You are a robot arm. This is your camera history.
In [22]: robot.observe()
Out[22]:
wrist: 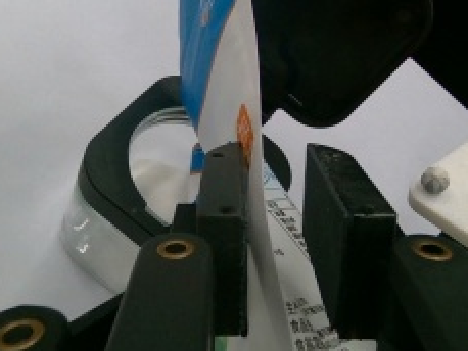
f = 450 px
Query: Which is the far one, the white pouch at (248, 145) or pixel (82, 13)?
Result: Pixel (82, 13)
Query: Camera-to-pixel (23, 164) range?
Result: 230 mm
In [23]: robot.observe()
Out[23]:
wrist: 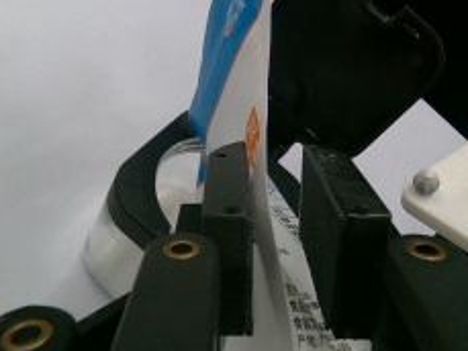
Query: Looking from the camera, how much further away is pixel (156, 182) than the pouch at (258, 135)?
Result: 75 mm
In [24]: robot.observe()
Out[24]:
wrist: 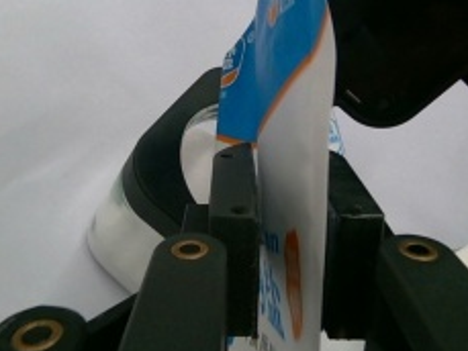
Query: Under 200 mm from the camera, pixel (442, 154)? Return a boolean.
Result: False
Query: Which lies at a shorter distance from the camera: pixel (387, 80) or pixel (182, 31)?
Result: Pixel (387, 80)
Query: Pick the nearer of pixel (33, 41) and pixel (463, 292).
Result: Pixel (463, 292)
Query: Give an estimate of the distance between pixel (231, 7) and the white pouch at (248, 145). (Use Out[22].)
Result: 39 mm
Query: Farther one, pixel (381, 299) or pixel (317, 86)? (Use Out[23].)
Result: Pixel (317, 86)
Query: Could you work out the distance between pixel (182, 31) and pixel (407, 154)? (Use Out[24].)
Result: 193 mm
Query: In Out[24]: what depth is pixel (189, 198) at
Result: 140 mm
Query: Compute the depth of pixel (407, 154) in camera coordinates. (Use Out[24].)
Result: 344 mm
